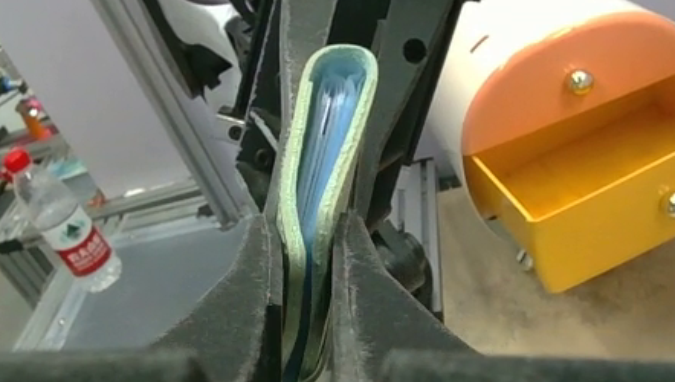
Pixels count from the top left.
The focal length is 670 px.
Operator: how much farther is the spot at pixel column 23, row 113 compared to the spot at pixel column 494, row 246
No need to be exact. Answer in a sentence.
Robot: The depth of the spot at pixel column 23, row 113 minus the depth of the spot at pixel column 494, row 246 comes out to 3 feet.
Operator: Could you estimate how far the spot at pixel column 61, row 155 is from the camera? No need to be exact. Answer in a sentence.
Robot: The distance between the lens and the spot at pixel column 61, row 155 is 5 feet.
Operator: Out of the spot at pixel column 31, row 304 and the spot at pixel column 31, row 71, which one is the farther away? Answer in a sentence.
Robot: Ranking the spot at pixel column 31, row 304 and the spot at pixel column 31, row 71 by depth, the farther comes out as the spot at pixel column 31, row 304.
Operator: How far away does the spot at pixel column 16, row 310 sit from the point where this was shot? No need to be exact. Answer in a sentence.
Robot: The spot at pixel column 16, row 310 lies at roughly 8 feet from the camera.
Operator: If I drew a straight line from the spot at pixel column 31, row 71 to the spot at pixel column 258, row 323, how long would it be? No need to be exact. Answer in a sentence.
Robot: The direct distance between the spot at pixel column 31, row 71 and the spot at pixel column 258, row 323 works out to 4 feet.
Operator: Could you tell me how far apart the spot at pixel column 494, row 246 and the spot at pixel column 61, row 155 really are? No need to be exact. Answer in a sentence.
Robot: The Euclidean distance from the spot at pixel column 494, row 246 to the spot at pixel column 61, row 155 measures 4 feet.
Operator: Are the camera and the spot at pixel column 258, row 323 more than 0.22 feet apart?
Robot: Yes
